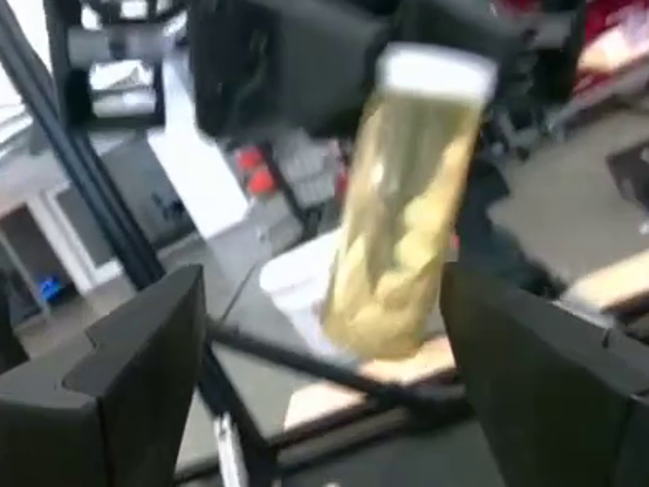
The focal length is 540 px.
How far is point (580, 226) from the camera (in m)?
2.711
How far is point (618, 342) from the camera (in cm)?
7.0
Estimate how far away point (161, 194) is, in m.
5.095
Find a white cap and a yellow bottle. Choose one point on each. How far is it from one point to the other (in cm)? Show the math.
White cap: pixel (431, 72), depth ~ 10.5 cm
Yellow bottle: pixel (418, 136), depth ~ 10.6 cm
Gap in the image plane ~ 1.3 cm
Depth gap = 10.6 - 10.5 = 0.1 cm
Total distance = sqrt(gap in the image plane**2 + depth gap**2) = sqrt(1.3**2 + 0.1**2) = 1.3 cm
